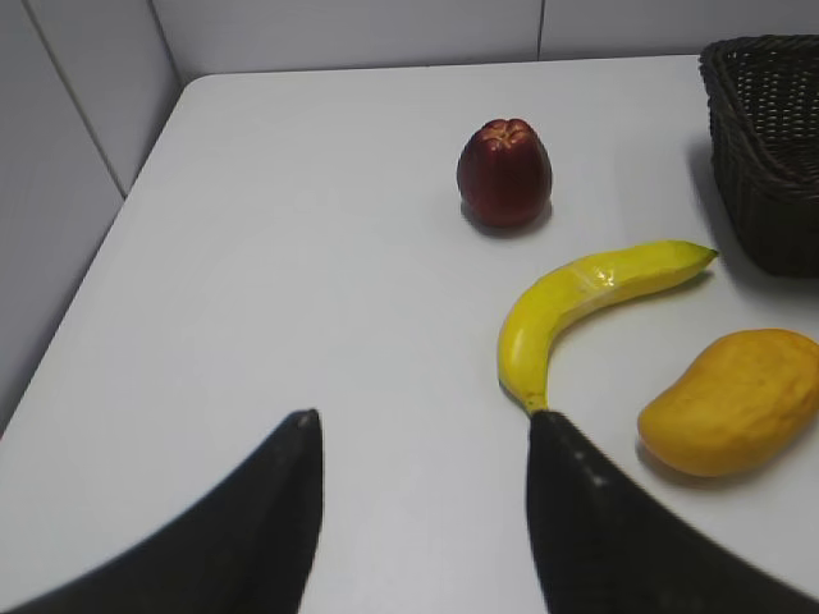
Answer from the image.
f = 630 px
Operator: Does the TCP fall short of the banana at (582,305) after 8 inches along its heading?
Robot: Yes.
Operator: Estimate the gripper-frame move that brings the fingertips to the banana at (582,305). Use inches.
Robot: right: 4.5, down: 3.5, forward: 12.0
